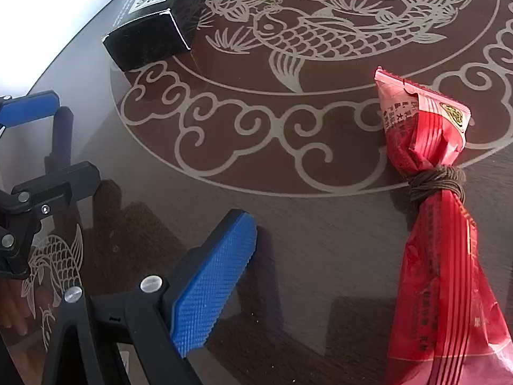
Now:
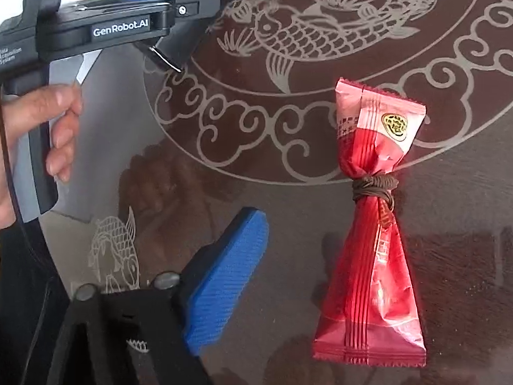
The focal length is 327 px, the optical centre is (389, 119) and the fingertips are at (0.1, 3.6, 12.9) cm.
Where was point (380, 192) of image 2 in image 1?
[454, 186]
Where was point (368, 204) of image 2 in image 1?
[445, 199]
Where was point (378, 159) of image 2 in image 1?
[446, 148]
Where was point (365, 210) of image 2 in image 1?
[443, 205]
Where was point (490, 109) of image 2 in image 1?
out of view
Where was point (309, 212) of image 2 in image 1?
[339, 225]
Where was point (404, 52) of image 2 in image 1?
[433, 56]
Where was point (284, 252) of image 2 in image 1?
[306, 275]
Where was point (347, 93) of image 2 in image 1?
[390, 83]
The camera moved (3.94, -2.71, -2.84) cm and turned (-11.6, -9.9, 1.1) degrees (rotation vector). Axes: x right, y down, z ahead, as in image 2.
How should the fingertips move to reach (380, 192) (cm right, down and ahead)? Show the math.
Same point in image 1: (454, 186)
Lens distortion: small
Corrected for the turn = (454, 186) rotated by (11.6, 9.9, -1.1) degrees = (514, 119)
Disparity in x = 514 - 380 = 134 px
Pixels from centre = 514 - 389 = 125 px
Depth = (focal length * move right - pixels from centre * move ahead) / disparity = (327 * 3.94 - 125 * (-2.84)) / 134 = (1288.38 - (-355)) / 134 = 1643.38 / 134 = 12.3 cm
Right of the camera = (x - centre x) * depth / focal length = (380 - 389) * 12.3 / 327 = -0.3 cm
Down from the camera = (y - centre y) * depth / focal length = (192 - 119) * 12.3 / 327 = 2.7 cm
From the fingertips = (right, down, depth) - fingertips = (-0.3, 2.7, 12.3) - (0.1, 3.6, 12.9) = (-0.4, -0.9, -0.6) cm
Would closing now pinch that exact spot? maybe
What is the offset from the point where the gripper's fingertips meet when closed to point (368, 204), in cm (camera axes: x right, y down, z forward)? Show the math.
Same point in image 1: (445, 199)
Lens distortion: small
Corrected for the turn = (445, 199) rotated by (11.6, 9.9, -1.1) degrees = (504, 132)
Disparity in x = 504 - 368 = 136 px
Pixels from centre = 504 - 389 = 115 px
Depth = (focal length * move right - pixels from centre * move ahead) / disparity = (327 * 3.94 - 115 * (-2.84)) / 136 = (1288.38 - (-326.6)) / 136 = 1614.98 / 136 = 11.9 cm
Right of the camera = (x - centre x) * depth / focal length = (368 - 389) * 11.9 / 327 = -0.8 cm
Down from the camera = (y - centre y) * depth / focal length = (204 - 119) * 11.9 / 327 = 3.1 cm
From the fingertips = (right, down, depth) - fingertips = (-0.8, 3.1, 11.9) - (0.1, 3.6, 12.9) = (-0.9, -0.5, -1.0) cm
Would closing now pinch that exact spot? yes
